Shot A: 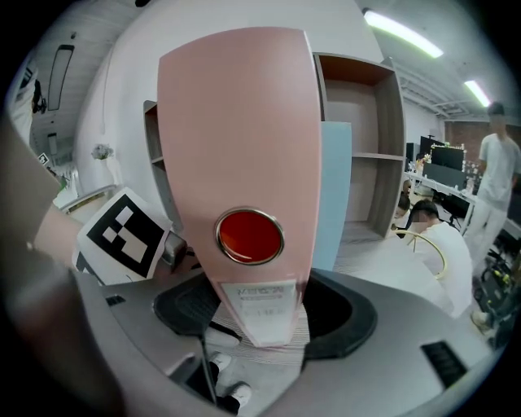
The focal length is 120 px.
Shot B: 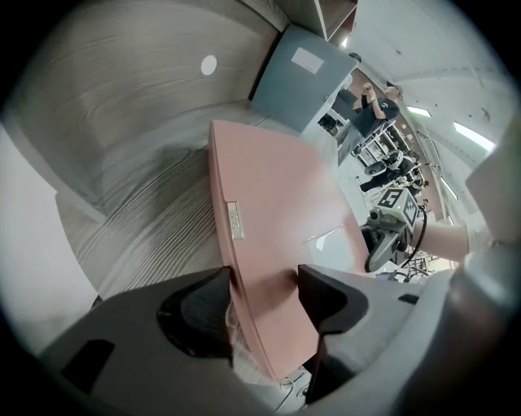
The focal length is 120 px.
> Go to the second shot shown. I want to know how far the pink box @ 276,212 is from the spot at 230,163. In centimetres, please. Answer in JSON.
{"answer_cm": 7.0}
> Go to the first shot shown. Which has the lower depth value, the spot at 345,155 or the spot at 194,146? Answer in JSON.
{"answer": "spot at 194,146"}
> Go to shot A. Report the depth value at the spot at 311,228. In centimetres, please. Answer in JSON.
{"answer_cm": 5.2}
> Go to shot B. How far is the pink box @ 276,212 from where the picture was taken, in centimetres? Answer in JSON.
{"answer_cm": 11.8}
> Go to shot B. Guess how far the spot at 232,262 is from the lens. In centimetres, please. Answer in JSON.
{"answer_cm": 10.7}
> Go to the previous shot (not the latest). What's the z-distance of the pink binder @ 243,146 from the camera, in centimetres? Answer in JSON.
{"answer_cm": 4.0}
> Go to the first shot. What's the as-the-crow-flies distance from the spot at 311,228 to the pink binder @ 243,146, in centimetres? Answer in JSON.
{"answer_cm": 4.3}
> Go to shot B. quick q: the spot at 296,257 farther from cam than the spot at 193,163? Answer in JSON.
{"answer": false}
